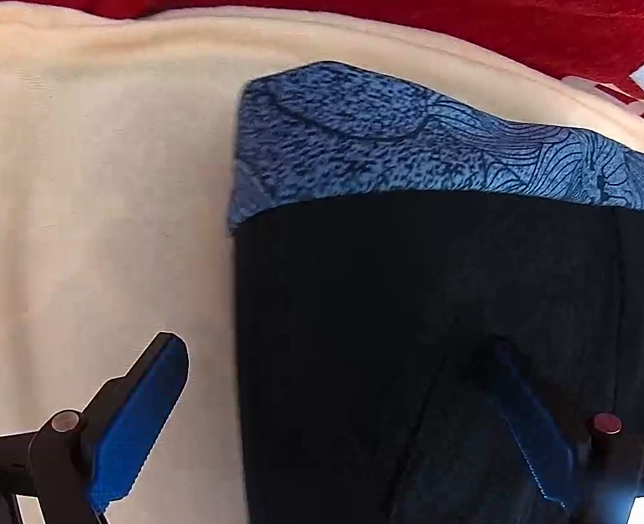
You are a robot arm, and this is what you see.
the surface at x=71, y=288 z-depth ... 135 mm
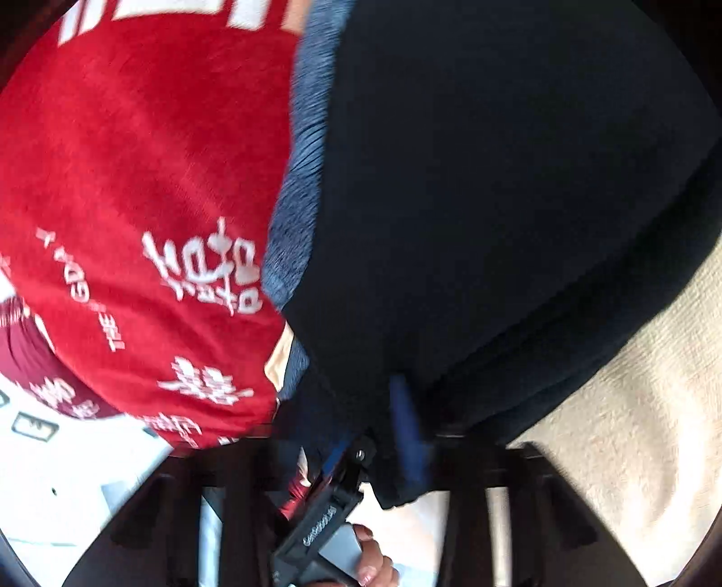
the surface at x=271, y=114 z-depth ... 183 mm
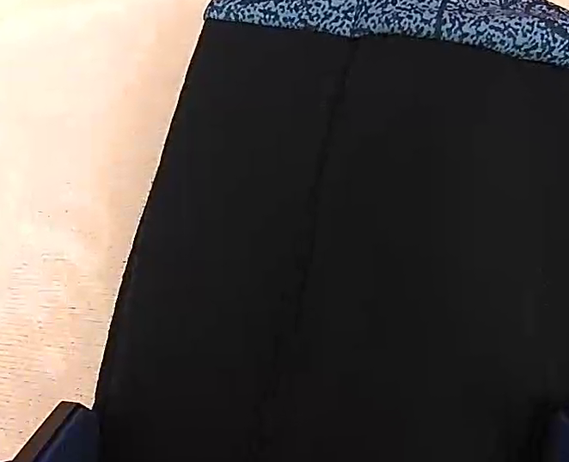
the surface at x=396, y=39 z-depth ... 148 mm
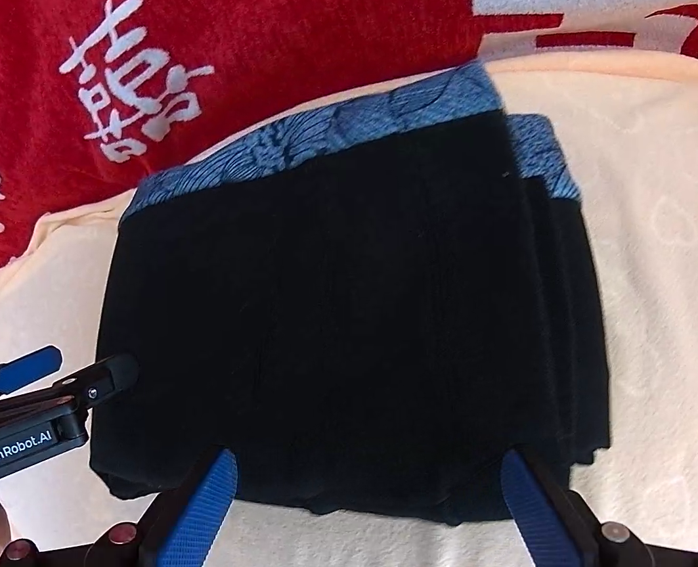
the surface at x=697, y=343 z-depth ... 144 mm
